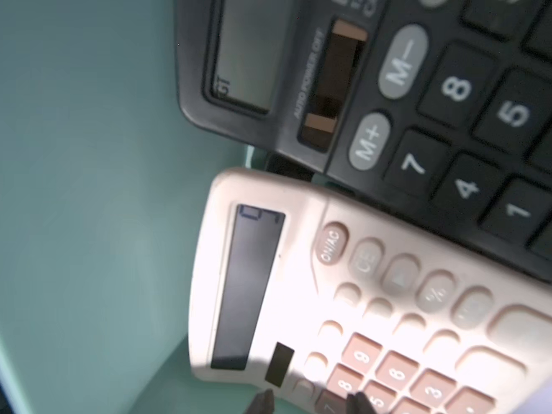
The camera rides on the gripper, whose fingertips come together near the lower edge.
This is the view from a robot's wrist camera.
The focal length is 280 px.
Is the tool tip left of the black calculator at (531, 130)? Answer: Yes.
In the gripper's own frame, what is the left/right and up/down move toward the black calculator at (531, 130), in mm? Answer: Right by 59 mm, then up by 80 mm.
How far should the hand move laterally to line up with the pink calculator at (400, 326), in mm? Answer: Right by 35 mm.
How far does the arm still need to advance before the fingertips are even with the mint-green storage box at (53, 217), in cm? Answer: 0.9 cm.
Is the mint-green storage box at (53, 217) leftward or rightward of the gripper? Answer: Left.
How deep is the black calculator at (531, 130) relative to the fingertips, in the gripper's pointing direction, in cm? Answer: 1.9 cm.
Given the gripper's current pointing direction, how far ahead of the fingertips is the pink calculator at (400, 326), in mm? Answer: 26 mm.
